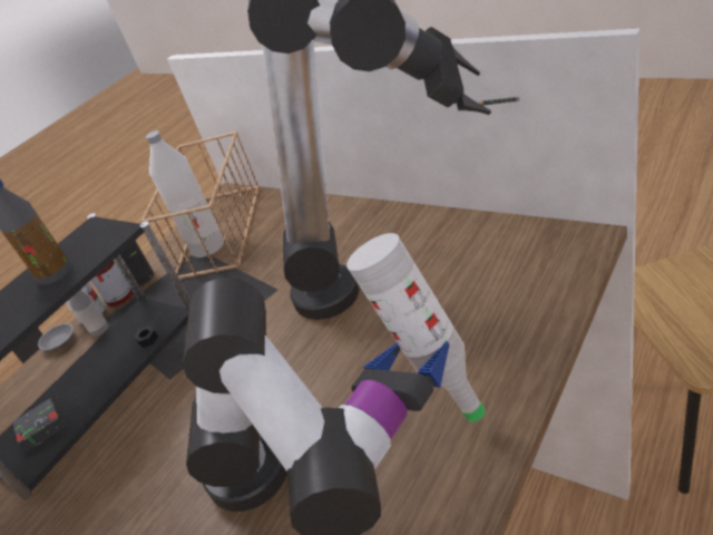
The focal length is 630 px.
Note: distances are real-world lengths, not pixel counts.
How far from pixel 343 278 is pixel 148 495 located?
52.6cm

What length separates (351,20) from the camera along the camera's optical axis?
850 millimetres

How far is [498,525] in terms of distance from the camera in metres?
0.824

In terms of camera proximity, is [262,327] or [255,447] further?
[255,447]

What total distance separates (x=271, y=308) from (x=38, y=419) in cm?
48.2

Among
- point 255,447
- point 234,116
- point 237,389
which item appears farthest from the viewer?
point 234,116

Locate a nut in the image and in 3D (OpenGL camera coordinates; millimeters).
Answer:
(146, 337), at (-426, -141, -1256)

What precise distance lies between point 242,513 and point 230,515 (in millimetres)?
19

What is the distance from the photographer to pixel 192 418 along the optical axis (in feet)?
3.001

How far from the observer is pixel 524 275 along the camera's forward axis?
1.174 meters

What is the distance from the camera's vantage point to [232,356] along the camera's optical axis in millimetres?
754

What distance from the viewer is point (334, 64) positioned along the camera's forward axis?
130.7cm

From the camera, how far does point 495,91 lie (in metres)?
1.165

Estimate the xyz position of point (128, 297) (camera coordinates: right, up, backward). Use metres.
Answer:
(-0.531, -0.069, -1.439)

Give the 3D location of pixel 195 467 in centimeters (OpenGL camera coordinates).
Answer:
(-22.5, -28.0, -87.0)

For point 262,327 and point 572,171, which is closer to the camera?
point 262,327

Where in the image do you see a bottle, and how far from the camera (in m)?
[27, 233], 1.042 m

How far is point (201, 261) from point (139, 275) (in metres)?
0.145

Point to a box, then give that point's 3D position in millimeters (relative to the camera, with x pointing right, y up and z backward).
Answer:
(38, 425), at (-582, -288, -1122)

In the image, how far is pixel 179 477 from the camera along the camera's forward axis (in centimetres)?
100.7
